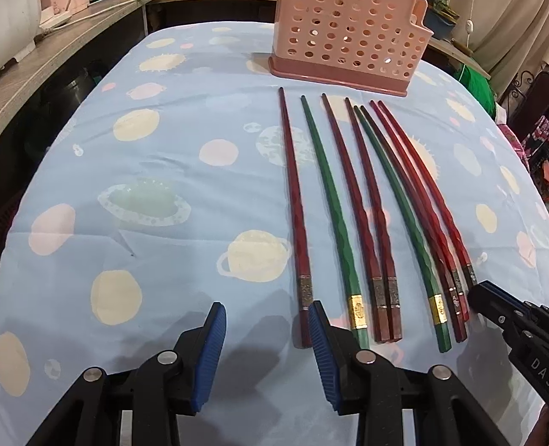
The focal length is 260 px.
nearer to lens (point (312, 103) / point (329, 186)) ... point (329, 186)
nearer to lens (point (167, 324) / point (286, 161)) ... point (167, 324)
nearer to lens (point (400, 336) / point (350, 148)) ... point (400, 336)
